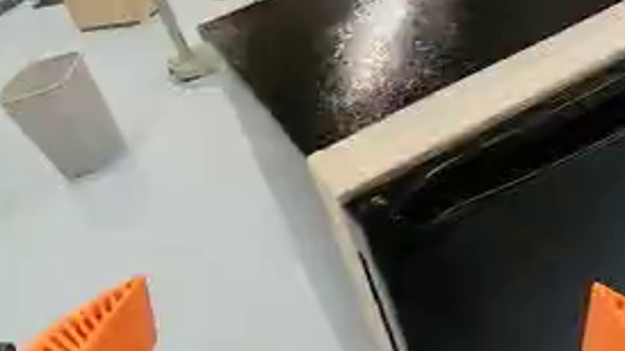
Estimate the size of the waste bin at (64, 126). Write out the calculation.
Physical size ≈ 41.9 cm
Opposite edges: (34, 65), (88, 173)
Size in pixels = √((88 − 34)² + (173 − 65)²) = 121 px
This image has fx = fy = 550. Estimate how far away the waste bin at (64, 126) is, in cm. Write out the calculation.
Depth = focal length × physical size ÷ size in pixels = 550 × 41.9 ÷ 121 = 190.5 cm
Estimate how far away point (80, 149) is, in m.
1.958
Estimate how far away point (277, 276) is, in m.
1.389
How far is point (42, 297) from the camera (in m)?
1.545
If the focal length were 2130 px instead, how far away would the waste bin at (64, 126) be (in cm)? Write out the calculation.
Depth = focal length × physical size ÷ size in pixels = 2130 × 41.9 ÷ 121 = 737.6 cm
